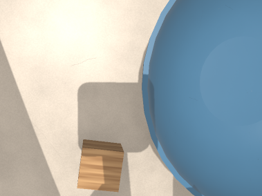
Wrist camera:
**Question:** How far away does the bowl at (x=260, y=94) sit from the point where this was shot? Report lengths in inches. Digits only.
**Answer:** 10.3

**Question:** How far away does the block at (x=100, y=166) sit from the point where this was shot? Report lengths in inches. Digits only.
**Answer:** 9.0

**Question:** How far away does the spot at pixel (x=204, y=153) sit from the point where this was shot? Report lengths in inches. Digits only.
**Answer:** 9.7

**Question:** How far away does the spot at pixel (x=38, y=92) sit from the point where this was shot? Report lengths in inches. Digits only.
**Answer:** 9.7

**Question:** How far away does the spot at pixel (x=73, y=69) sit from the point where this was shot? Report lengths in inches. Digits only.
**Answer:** 9.8

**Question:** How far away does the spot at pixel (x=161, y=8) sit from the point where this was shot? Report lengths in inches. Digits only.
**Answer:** 9.9

